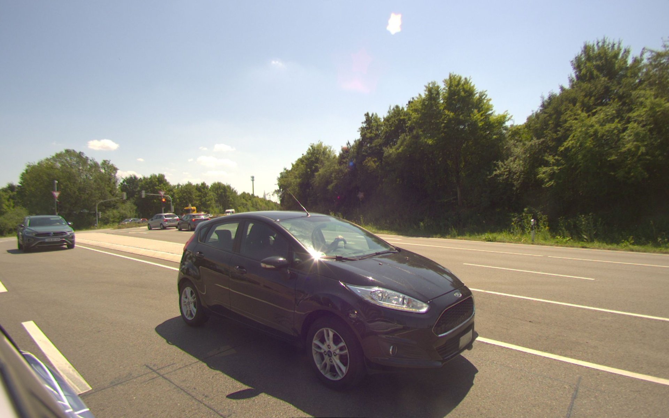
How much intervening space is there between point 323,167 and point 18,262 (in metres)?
37.3

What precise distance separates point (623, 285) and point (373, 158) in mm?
26784

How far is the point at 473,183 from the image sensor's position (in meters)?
24.0

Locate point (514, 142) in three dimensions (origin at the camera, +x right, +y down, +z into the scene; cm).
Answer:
(1365, -465, 2558)

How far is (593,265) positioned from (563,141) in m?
11.9

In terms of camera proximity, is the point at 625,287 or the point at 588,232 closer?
the point at 625,287

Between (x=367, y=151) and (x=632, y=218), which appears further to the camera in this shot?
(x=367, y=151)

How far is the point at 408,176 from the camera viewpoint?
97.2 feet

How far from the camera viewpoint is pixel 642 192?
17659mm

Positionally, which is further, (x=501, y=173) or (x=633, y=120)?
(x=501, y=173)

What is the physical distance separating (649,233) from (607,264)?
27.8 feet

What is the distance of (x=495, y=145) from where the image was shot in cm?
2338

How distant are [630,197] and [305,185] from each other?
36.7 metres

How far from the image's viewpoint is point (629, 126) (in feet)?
53.8

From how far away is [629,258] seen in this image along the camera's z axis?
1130cm

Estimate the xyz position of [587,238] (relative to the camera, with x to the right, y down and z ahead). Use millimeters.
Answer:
(12938, 1511, 17431)

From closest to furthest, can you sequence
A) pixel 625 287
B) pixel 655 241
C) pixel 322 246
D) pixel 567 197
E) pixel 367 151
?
pixel 322 246
pixel 625 287
pixel 655 241
pixel 567 197
pixel 367 151

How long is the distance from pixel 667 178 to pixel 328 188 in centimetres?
2914

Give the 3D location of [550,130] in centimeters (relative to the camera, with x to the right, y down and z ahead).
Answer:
(1356, -458, 2128)

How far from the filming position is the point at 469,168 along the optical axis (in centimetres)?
2832

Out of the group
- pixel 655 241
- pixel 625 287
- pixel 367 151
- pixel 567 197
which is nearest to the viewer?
pixel 625 287

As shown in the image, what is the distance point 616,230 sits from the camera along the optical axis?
1727cm

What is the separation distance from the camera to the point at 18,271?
9.70 m
